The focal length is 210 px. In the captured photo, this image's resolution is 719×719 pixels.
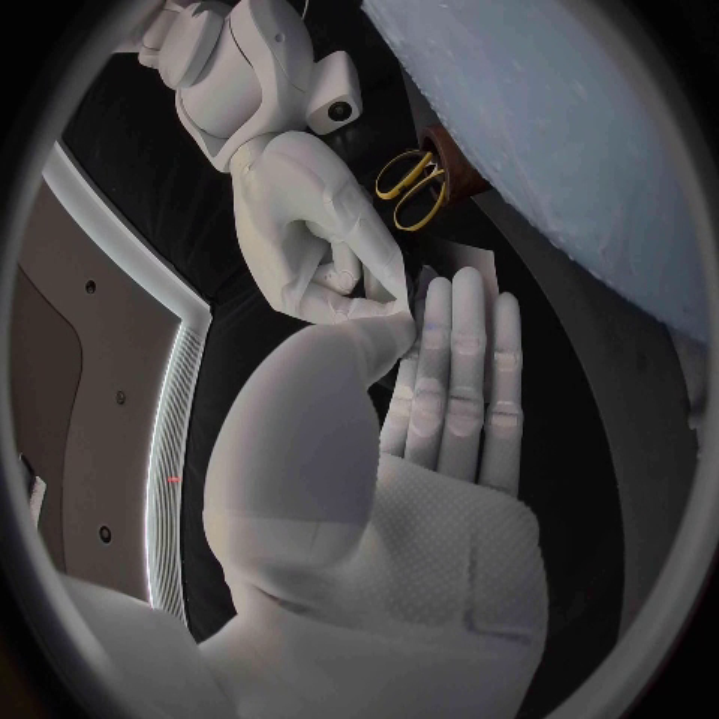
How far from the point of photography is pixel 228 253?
3.488ft

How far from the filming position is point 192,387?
104.3 centimetres

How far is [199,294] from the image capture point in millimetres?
1181

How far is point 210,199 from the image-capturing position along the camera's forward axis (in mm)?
795

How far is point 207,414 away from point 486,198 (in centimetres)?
136.7

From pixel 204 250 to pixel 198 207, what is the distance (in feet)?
0.821

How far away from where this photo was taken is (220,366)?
3.325 ft

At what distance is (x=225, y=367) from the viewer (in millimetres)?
987

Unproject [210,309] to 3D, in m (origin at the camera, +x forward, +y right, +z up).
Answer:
(1.254, -1.140, 0.307)

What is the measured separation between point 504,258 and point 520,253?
0.037 metres

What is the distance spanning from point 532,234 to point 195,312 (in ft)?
5.613

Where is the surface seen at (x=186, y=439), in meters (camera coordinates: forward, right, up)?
(0.934, -1.085, -0.393)

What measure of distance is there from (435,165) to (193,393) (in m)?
1.508

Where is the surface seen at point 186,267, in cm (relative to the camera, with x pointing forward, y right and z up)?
(102.0, -120.2, 51.0)

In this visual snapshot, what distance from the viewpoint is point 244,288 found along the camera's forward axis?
117.6 cm

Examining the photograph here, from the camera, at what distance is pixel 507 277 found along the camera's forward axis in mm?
266

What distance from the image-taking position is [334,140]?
0.765 meters

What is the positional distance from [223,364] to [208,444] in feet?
1.207
